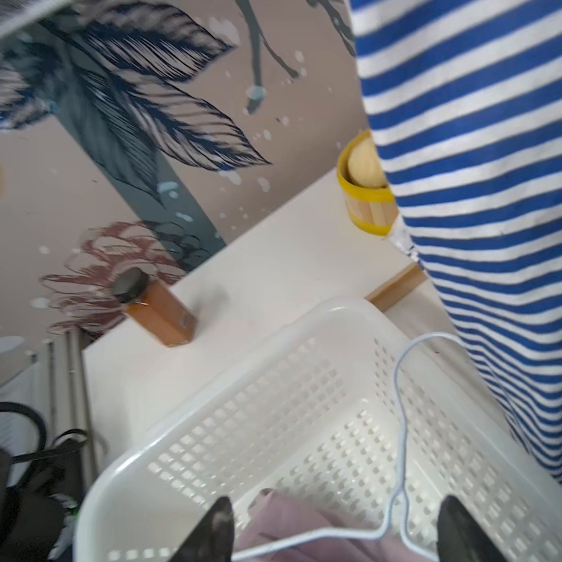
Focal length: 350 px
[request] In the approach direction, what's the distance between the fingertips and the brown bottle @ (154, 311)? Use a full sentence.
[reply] Measured along the approach axis, the fingertips are short of the brown bottle @ (154, 311) by 0.321 meters.
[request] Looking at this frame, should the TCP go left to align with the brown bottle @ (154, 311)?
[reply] Yes.
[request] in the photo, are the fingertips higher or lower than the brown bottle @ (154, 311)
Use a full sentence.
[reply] In the photo, the fingertips appear lower than the brown bottle @ (154, 311).
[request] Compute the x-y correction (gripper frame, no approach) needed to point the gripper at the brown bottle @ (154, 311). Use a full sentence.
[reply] The in-plane displacement from the gripper axis to the brown bottle @ (154, 311) amounts to 0.221 meters left and 0.104 meters down.
